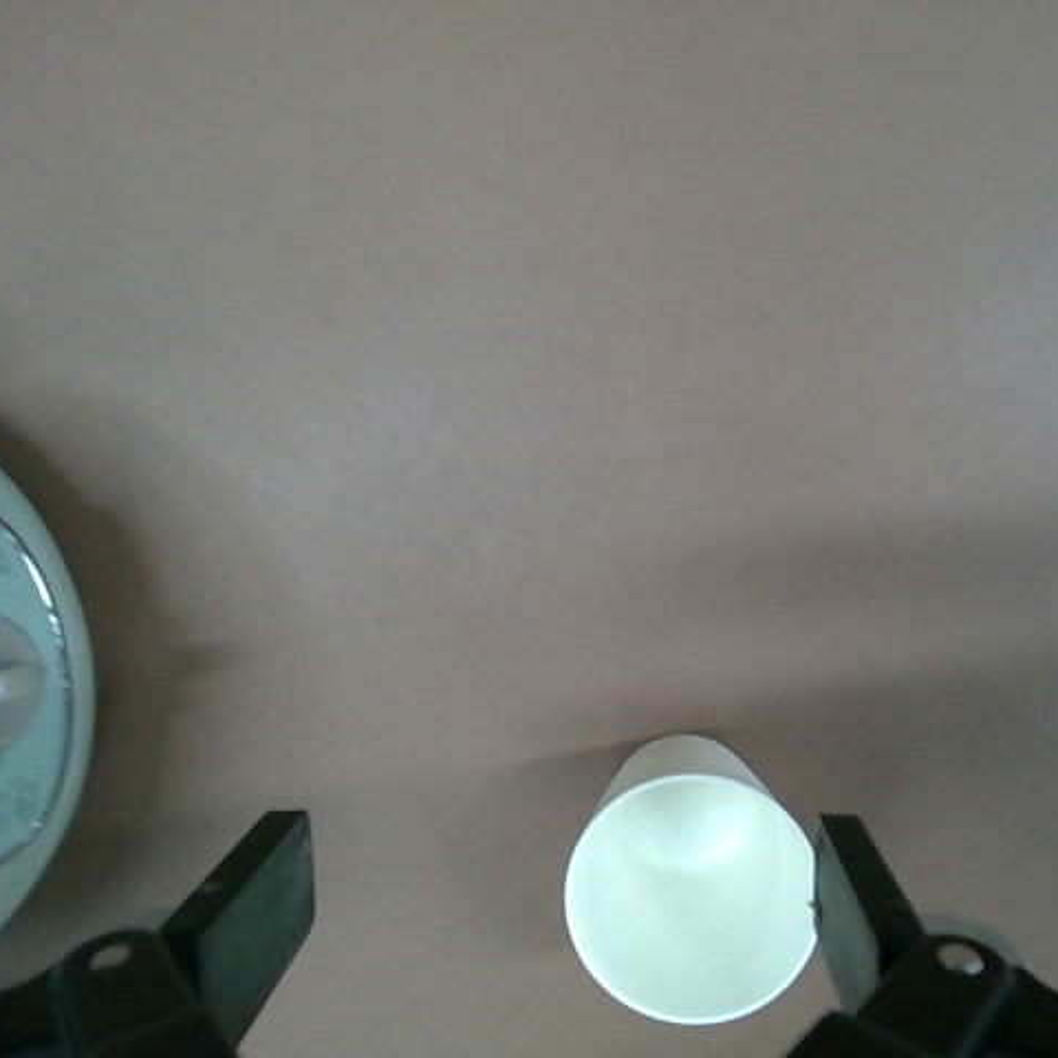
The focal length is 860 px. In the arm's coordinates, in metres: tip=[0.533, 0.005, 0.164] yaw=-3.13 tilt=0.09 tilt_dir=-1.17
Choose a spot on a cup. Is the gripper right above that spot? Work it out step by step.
Cup: at (682, 860)
Spot straight below the gripper: (608, 696)
Gap right in the picture ≈ 0.027 m
Gap up in the picture ≈ -0.064 m
Picture right, in the arm's axes = (cos(yaw), sin(yaw)) = (cos(-3.13), sin(-3.13)) = (-1.000, -0.012)
Picture up, in the arm's axes = (-sin(yaw), cos(yaw)) = (0.012, -1.000)
Move = gap right * picture right + gap up * picture up = 0.027 * (-1.000, -0.012) + (-0.064) * (0.012, -1.000) = (-0.028, 0.064) m
Target = tip + move = (0.533, 0.005) + (-0.028, 0.064) = (0.505, 0.069) m
Length of the move = sqrt((-0.028)^2 + 0.064^2) = 0.070 m
Lined up (within 0.02 m)? 0.070 >= 0.02, so no
